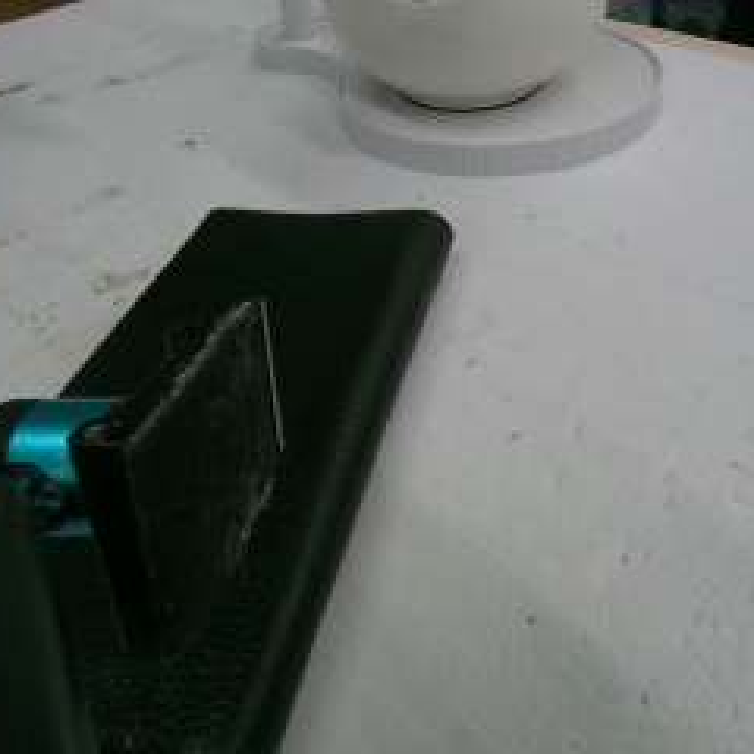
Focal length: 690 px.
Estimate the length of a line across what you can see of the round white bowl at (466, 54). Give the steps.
True size ≈ 10.4 cm
Edges: (347, 54), (576, 54)
Size in pixels = 576 − 347 = 229 px
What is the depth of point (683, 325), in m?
0.225
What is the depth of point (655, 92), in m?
0.326
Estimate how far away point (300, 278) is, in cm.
22.4
